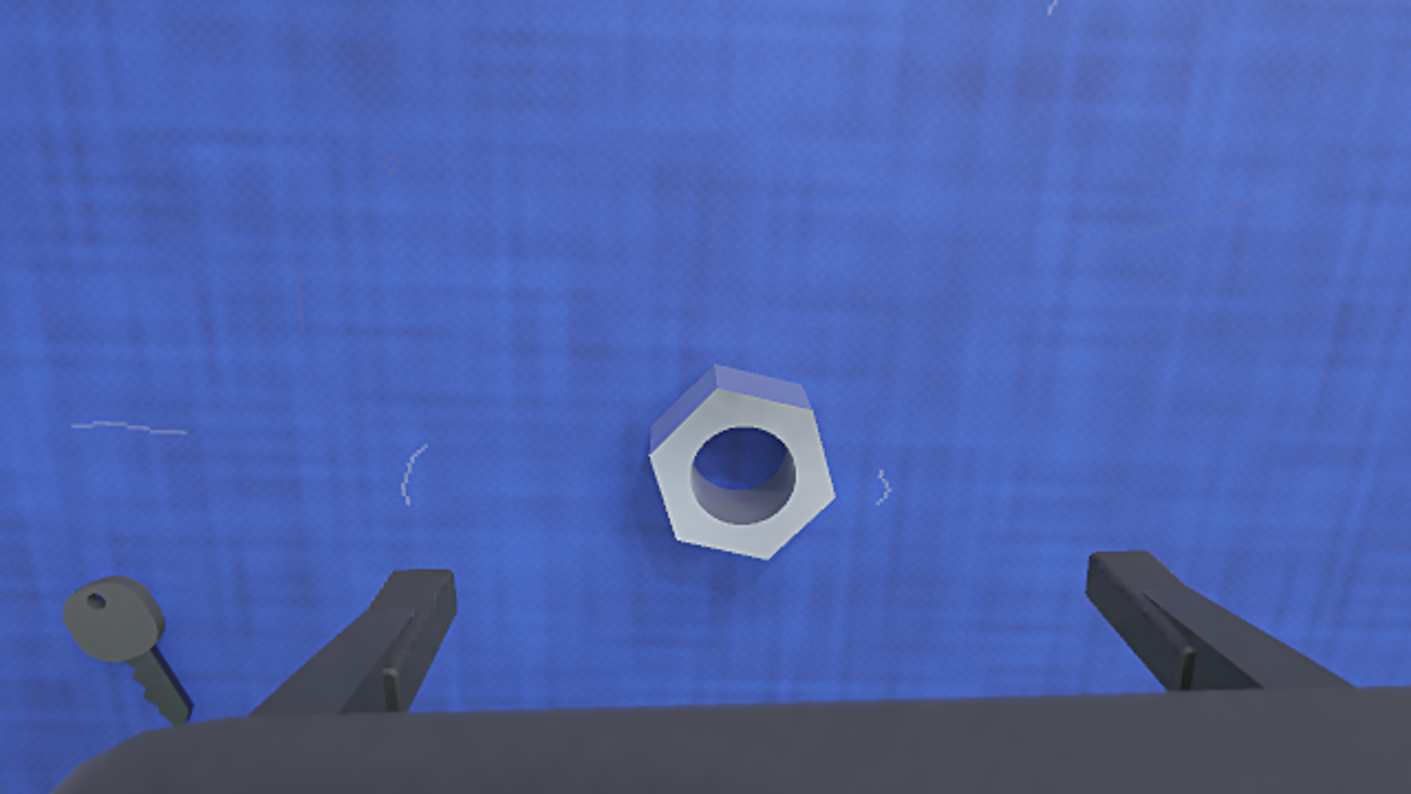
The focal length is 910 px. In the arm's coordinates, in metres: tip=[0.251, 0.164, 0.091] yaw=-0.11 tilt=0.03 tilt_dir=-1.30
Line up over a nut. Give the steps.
Nut: pixel (761, 503)
Where the gripper would land: (745, 443)
Offset right in the image: about 0.003 m
Offset up in the image: about -0.010 m
Image right, in the arm's axes = (cos(yaw), sin(yaw)) = (cos(-0.11), sin(-0.11)) = (0.994, -0.110)
Image up, in the arm's axes = (-sin(yaw), cos(yaw)) = (0.110, 0.994)
Move = offset right * image right + offset up * image up = 0.003 * (0.994, -0.110) + (-0.010) * (0.110, 0.994) = (0.002, -0.010) m
New position = tip + move = (0.251, 0.164) + (0.002, -0.010) = (0.253, 0.154) m
Distance to move = sqrt(0.002^2 + (-0.010)^2) = 0.010 m
Lined up already (within 0.02 m)? 0.010 < 0.02, so yes
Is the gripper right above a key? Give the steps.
Key: pixel (128, 638)
Where the gripper would land: (745, 443)
Offset right in the image: about -0.134 m
Offset up in the image: about -0.040 m
Image right, in the arm's axes = (cos(yaw), sin(yaw)) = (cos(-0.11), sin(-0.11)) = (0.994, -0.110)
Image up, in the arm's axes = (-sin(yaw), cos(yaw)) = (0.110, 0.994)
Move = offset right * image right + offset up * image up = -0.134 * (0.994, -0.110) + (-0.040) * (0.110, 0.994) = (-0.138, -0.025) m
New position = tip + move = (0.251, 0.164) + (-0.138, -0.025) = (0.113, 0.139) m
Distance to move = sqrt((-0.138)^2 + (-0.025)^2) = 0.140 m
Lined up (within 0.02 m)? 0.140 >= 0.02, so no
